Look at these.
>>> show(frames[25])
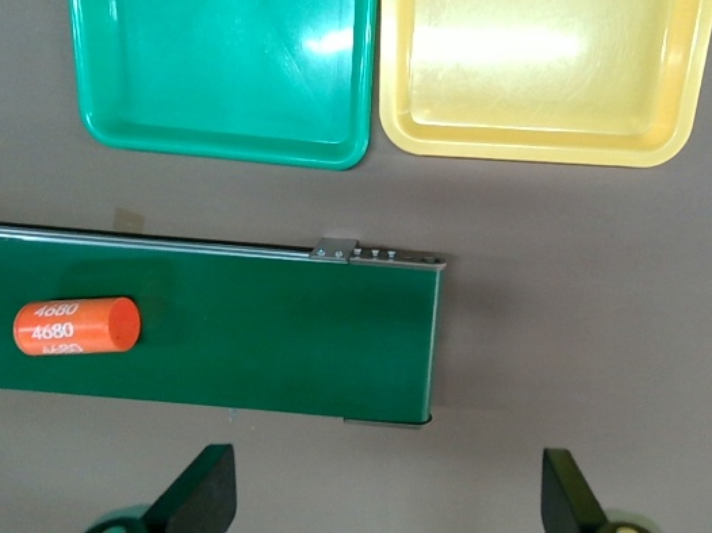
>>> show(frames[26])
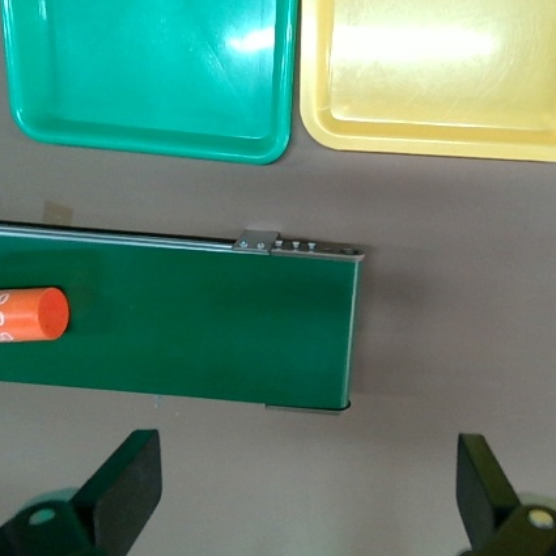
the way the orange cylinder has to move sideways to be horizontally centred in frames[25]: right.
